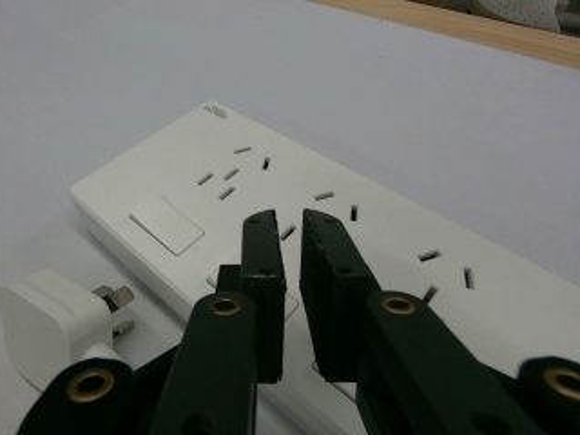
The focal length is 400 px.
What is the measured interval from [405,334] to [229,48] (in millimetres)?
270

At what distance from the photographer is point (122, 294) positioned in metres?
0.134

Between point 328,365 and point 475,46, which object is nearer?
point 328,365

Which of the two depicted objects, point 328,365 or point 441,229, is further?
point 441,229

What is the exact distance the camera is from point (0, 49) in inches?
11.32

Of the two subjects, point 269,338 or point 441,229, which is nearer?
point 269,338

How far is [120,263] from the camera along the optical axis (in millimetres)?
162

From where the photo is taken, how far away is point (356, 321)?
0.254ft

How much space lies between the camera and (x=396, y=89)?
0.250 m

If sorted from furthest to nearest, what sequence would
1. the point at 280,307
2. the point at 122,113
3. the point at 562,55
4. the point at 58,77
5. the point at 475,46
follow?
the point at 562,55, the point at 475,46, the point at 58,77, the point at 122,113, the point at 280,307

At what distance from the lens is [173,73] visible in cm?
26.3

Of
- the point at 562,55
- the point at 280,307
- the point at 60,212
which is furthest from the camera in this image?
the point at 562,55

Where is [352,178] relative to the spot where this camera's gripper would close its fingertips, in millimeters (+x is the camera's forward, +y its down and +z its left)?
(50, -22, -26)

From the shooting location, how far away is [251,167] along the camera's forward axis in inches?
6.53

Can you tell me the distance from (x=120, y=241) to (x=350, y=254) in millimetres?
96

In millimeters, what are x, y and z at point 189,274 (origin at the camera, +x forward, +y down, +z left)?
(132, 19, 34)

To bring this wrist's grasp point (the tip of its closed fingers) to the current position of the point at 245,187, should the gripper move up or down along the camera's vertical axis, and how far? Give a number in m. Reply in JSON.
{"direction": "up", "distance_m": 0.019}

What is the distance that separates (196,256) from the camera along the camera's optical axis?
136 millimetres

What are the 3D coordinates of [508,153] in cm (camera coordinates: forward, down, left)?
(21.3, -3.3, -11.2)

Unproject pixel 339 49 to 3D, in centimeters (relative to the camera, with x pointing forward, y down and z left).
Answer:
(28.3, -11.9, -3.5)

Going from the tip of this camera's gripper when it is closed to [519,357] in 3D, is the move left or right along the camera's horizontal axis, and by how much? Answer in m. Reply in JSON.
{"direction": "right", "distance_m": 0.065}

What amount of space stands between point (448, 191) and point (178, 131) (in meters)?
0.131

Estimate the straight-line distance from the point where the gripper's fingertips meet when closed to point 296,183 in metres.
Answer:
0.051

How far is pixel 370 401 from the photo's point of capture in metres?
0.071

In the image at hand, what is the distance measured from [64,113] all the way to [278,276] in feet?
0.730

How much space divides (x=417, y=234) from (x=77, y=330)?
11.5 cm

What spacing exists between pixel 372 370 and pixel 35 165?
208 millimetres
